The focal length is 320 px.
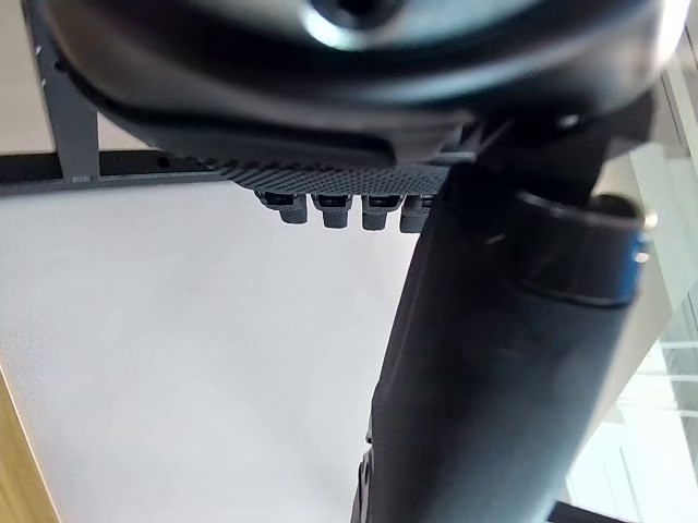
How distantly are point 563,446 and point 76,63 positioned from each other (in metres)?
0.101

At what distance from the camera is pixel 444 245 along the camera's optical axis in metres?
0.060

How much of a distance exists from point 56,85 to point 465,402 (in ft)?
0.661

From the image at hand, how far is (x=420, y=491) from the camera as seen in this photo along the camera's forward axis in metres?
0.070

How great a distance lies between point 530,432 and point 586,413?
0.039ft

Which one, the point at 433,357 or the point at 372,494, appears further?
the point at 372,494

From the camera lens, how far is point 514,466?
6.4 cm

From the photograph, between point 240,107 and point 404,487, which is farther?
point 404,487

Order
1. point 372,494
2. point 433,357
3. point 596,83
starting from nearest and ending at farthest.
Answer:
1. point 596,83
2. point 433,357
3. point 372,494

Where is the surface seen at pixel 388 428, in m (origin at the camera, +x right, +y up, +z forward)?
(0.006, -0.035, 0.075)

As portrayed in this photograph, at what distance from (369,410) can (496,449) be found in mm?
342

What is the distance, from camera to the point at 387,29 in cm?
4.0

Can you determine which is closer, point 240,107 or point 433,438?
point 240,107

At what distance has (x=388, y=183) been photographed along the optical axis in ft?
0.233

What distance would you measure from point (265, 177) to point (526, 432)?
0.237 feet

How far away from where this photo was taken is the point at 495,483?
0.214 feet

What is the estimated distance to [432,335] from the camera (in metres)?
0.063

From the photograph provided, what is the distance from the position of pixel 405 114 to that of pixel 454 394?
49mm

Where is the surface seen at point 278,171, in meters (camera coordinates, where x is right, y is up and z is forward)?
(-0.017, 0.021, 0.064)

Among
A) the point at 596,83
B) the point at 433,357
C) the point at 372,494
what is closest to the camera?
the point at 596,83

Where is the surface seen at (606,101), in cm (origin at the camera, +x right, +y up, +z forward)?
(3.4, 2.5, 4.5)

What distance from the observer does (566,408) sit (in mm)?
59

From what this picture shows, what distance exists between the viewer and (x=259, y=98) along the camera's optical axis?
44mm
